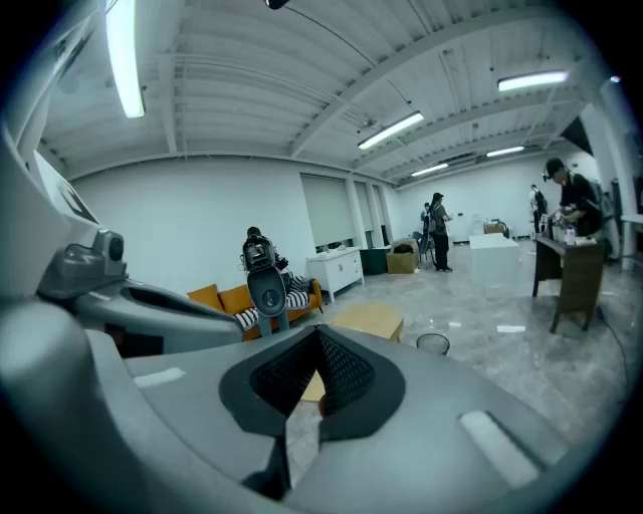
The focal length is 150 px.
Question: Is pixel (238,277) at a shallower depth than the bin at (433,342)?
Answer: no

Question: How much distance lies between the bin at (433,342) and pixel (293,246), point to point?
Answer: The distance is about 232.2 cm.

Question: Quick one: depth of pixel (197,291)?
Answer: The camera is 159.3 cm from pixel (197,291).

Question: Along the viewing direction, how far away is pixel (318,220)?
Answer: Maybe 319.2 cm.

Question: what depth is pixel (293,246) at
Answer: Estimated at 263.6 cm.

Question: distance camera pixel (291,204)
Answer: That's 265.8 cm.

